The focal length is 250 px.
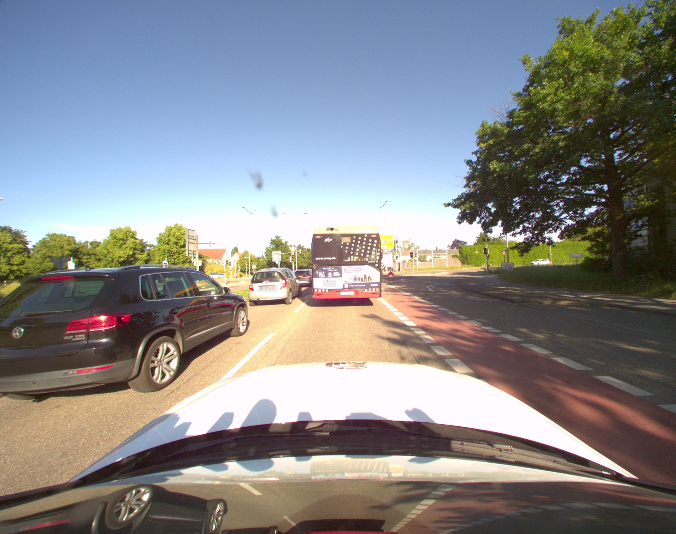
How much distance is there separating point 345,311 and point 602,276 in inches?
476

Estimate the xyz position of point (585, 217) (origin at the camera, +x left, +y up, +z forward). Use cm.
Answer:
(-1434, 278, 1492)

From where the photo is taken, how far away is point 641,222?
1489cm

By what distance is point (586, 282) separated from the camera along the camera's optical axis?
11.7 m

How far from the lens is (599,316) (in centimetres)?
701

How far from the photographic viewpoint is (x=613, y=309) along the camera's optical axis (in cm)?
777

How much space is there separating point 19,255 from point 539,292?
90.9 metres

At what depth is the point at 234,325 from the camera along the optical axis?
5639 mm

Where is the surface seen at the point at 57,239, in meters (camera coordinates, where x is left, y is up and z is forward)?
(61.23, 5.44, 54.29)

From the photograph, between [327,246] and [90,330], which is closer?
[90,330]

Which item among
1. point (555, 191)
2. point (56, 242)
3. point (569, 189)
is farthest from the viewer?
point (56, 242)

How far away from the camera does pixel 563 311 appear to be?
7.99 m

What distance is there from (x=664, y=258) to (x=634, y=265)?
1.12 m

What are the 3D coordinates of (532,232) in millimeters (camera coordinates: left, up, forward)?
(-11590, 1988, 15480)

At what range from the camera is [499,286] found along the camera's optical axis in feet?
49.3

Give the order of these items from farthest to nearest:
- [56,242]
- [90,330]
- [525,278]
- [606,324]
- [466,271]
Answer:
[56,242] → [466,271] → [525,278] → [606,324] → [90,330]

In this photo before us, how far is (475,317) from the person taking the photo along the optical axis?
7329 mm

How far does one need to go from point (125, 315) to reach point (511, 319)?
8.39 m

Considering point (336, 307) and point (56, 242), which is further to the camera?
point (56, 242)

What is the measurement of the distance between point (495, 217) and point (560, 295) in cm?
642

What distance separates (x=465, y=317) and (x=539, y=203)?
32.3ft

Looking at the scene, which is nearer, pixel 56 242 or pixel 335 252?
pixel 335 252

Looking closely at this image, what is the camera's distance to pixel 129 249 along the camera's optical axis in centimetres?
5501
